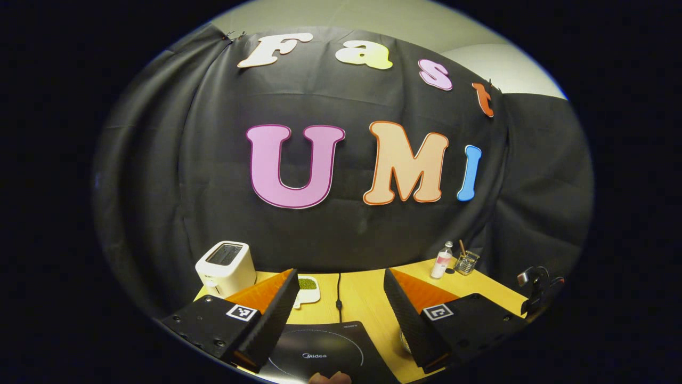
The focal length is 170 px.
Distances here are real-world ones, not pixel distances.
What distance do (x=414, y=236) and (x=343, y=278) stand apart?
35.0 cm

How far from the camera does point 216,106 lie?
16.05 inches

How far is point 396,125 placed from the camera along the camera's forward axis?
501 mm

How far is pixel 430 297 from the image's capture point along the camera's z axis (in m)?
0.081

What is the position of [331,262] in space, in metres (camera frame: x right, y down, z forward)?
(-0.040, 0.294, 0.615)

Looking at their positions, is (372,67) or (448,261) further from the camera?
(448,261)

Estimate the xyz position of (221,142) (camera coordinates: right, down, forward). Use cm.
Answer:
(-40.3, -20.0, 44.2)

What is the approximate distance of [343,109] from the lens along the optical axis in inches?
18.94

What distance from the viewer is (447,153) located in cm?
57.4

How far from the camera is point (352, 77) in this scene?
460mm

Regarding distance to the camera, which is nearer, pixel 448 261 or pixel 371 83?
pixel 371 83

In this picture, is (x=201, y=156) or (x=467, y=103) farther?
(x=467, y=103)

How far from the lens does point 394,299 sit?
10.3cm

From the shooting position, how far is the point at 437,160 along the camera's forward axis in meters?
0.565

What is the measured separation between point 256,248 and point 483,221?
3.903ft

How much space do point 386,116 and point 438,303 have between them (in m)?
0.582

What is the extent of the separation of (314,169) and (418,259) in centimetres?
66.8

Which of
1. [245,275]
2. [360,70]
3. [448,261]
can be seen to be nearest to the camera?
[245,275]

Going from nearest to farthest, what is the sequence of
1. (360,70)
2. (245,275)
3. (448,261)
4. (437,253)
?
(245,275) → (360,70) → (448,261) → (437,253)

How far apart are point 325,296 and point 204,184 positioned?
600 millimetres

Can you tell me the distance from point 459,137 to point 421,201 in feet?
1.216

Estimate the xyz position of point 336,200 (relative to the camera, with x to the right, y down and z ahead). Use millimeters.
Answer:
(-16, 20, 548)

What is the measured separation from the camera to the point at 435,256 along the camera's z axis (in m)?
0.738
